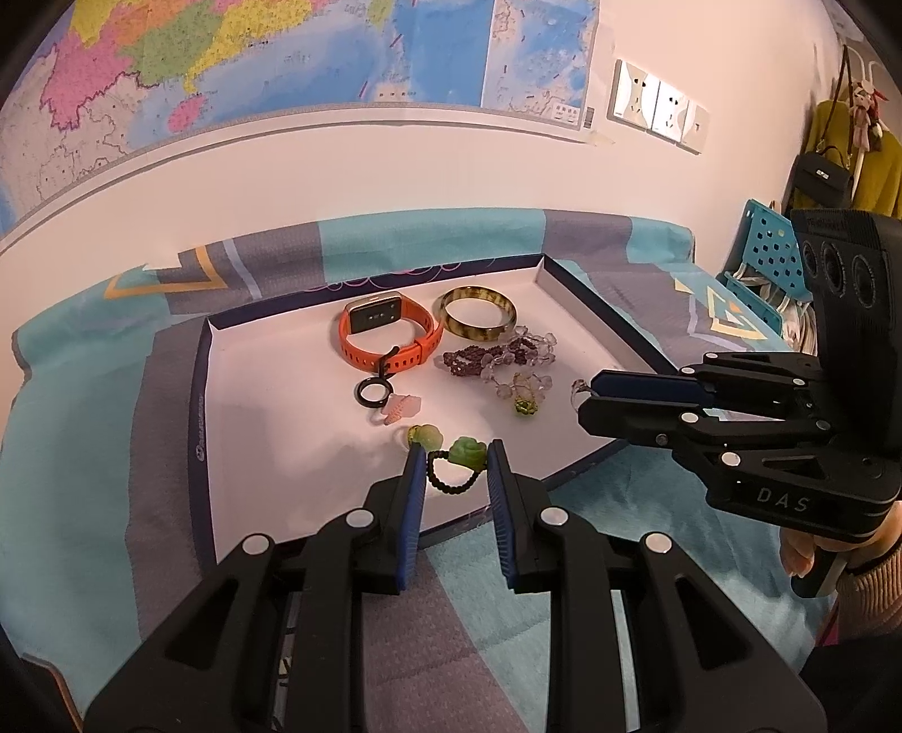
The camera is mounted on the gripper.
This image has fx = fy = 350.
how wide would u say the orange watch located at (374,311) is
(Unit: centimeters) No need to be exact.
About 7 centimeters, judging by the image.
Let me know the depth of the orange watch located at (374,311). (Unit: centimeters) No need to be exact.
Depth: 24 centimeters.
